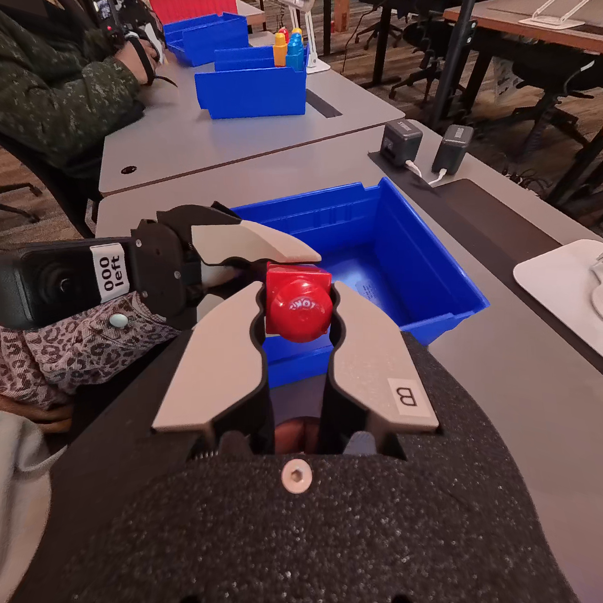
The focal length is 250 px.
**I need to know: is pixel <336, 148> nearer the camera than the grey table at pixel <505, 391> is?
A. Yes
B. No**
B

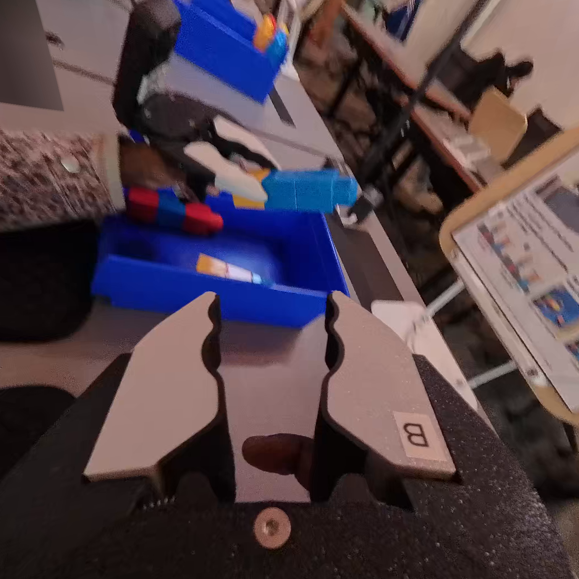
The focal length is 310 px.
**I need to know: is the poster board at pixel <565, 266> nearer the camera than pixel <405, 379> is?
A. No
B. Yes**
A

